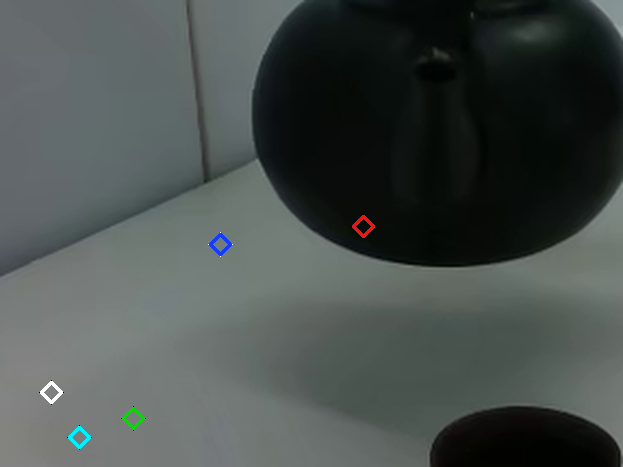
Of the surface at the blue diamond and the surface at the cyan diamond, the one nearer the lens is the surface at the cyan diamond.
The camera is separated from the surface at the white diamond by 19.2 in.
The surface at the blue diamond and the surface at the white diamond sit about 5.8 in from each other.
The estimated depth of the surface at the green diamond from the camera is 18.2 in.
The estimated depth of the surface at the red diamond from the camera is 16.0 in.
